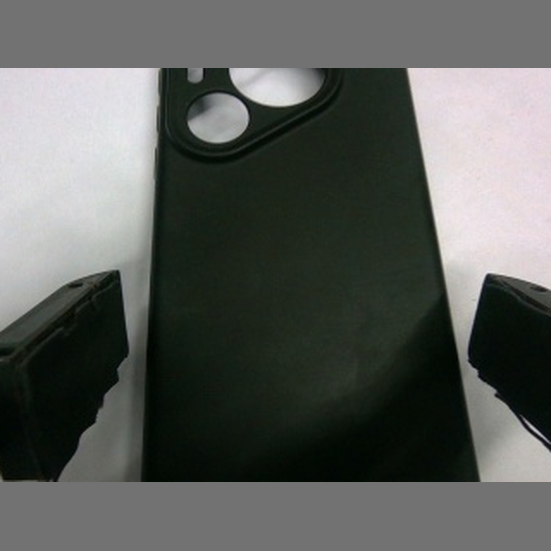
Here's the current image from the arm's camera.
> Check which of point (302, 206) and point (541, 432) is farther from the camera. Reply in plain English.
That would be point (302, 206).
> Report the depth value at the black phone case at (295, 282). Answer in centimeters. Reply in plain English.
The camera is 8.9 cm from the black phone case at (295, 282).
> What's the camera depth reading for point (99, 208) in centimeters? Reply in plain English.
About 10.9 cm.
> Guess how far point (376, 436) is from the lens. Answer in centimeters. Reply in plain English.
The depth is 8.1 cm.
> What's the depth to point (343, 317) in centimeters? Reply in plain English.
8.7 cm, roughly.
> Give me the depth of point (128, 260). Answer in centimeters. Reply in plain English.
I'd estimate 10.5 cm.
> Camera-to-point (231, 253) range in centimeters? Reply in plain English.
It's about 9.9 cm away.
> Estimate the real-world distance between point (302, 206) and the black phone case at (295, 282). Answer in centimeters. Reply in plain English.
Roughly 2.6 cm in a straight line.
